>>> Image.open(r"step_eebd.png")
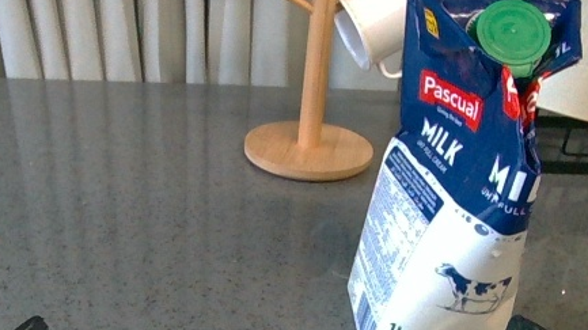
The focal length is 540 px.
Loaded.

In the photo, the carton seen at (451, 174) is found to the right of the gripper.
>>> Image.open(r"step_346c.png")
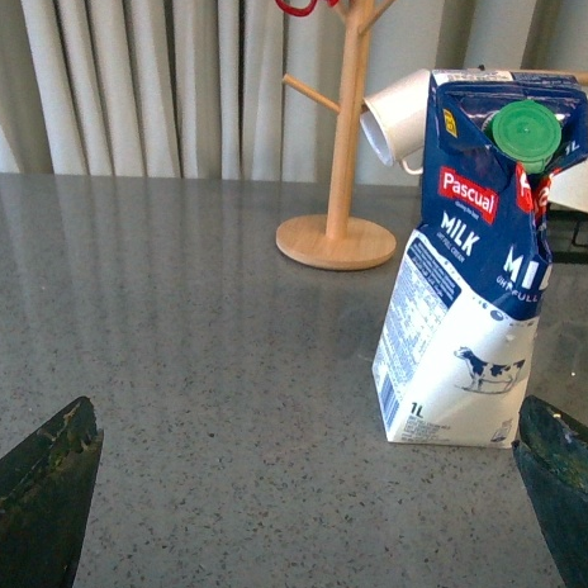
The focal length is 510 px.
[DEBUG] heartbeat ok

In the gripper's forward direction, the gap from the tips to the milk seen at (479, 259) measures 14 cm.
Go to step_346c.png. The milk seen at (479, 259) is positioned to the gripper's right.
